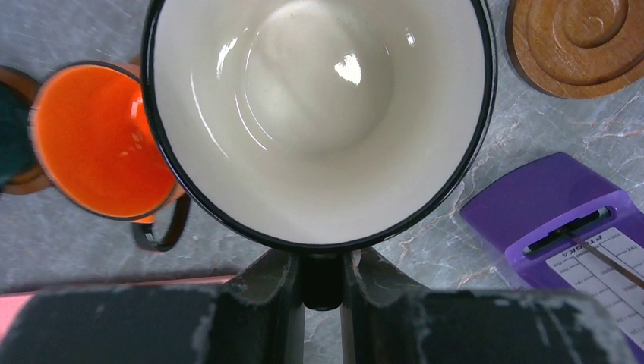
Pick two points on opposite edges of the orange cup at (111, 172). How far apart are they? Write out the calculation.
Physical size ≈ 11.3 cm
Edges: (69, 65), (140, 247)
Apparent size = √((140 − 69)² + (247 − 65)²) = 195 px
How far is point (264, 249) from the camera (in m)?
0.298
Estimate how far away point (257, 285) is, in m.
0.077
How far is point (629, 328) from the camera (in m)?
0.155
